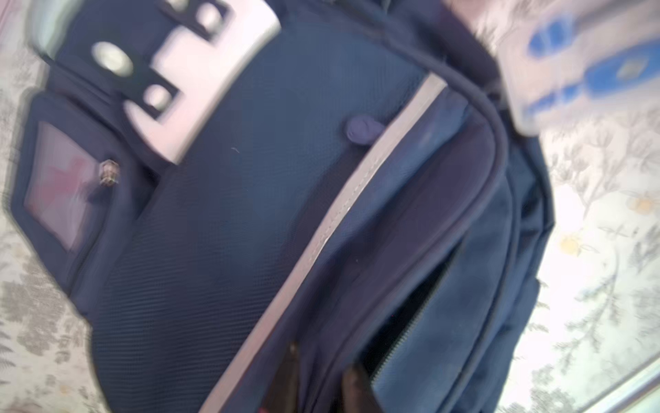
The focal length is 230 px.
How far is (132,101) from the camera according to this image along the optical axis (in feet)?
0.525

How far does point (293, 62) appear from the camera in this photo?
13.4 centimetres

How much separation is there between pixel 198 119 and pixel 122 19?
0.090 m

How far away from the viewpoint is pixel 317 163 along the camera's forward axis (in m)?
0.122

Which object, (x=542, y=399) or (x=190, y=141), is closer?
(x=190, y=141)

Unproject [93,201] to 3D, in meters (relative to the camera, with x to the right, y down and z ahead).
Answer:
(-0.169, -0.011, 0.171)

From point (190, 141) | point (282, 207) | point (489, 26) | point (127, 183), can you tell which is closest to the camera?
point (282, 207)

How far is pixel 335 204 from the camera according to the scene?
0.357 ft

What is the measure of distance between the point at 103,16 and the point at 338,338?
9.83 inches

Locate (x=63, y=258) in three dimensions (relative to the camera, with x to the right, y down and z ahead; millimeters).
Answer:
(-198, 30, 177)

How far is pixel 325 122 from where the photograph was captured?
0.406 ft

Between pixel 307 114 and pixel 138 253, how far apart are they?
0.130 meters

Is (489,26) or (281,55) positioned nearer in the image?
(281,55)

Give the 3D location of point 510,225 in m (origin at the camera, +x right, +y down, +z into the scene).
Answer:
(0.092, 0.004, 0.111)

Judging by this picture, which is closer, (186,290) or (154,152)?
(186,290)

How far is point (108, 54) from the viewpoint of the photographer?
0.161m

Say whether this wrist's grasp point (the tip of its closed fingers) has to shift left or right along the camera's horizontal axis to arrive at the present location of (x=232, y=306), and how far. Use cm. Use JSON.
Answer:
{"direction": "left", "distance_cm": 4.6}

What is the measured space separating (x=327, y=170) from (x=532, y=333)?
0.777ft

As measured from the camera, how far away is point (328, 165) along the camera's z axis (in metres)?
0.119

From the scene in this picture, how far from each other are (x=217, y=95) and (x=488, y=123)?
0.498ft

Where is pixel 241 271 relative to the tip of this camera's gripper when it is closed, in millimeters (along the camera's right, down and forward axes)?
(-42, -23, 31)

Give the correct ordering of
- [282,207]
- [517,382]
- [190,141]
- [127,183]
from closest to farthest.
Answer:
[282,207]
[190,141]
[127,183]
[517,382]

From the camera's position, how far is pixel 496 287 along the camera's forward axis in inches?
4.26

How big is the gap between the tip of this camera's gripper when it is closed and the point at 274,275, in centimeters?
4.1

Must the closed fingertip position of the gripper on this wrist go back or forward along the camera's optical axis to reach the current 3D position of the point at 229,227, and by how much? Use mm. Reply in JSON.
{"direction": "forward", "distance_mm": 36}

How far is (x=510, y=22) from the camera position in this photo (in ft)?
0.609

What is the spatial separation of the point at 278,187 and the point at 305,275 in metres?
0.046
